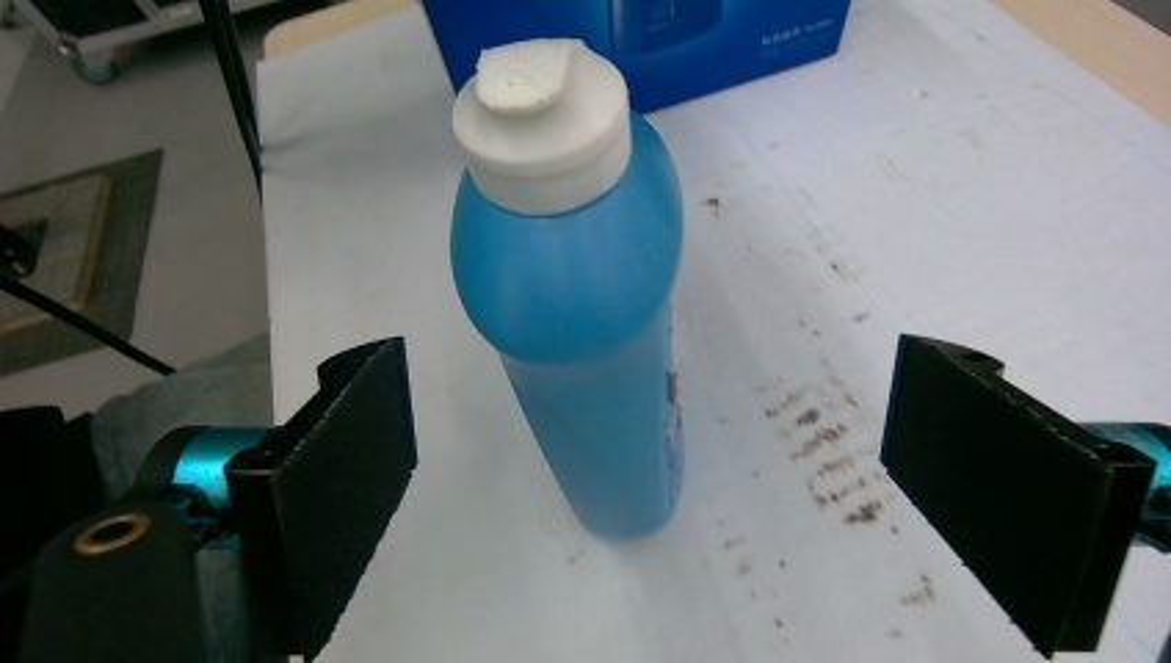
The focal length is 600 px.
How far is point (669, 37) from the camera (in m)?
0.343
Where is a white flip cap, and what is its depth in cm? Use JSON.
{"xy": [542, 114], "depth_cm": 9.9}
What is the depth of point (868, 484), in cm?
24.7
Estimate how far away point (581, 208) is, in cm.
11.1
